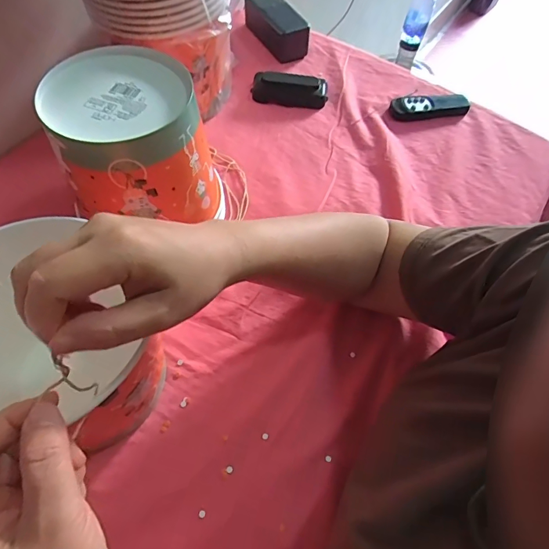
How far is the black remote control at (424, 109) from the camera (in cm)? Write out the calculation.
Edges: (388, 108), (470, 106)
True span across the view ≈ 11.8 cm
Apparent span = √((470 - 388)² + (108 - 106)²) = 82 px
Focal length ≈ 410 px
Distance from the camera = focal length · true span / apparent span = 410 · 11.8 / 82 = 59.0 cm
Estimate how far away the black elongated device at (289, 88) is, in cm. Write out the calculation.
Edges: (252, 85), (327, 95)
True span across the view ≈ 10.8 cm
Apparent span = √((327 - 252)² + (95 - 85)²) = 76 px
Distance from the camera = focal length · true span / apparent span = 410 · 10.8 / 76 = 58.3 cm
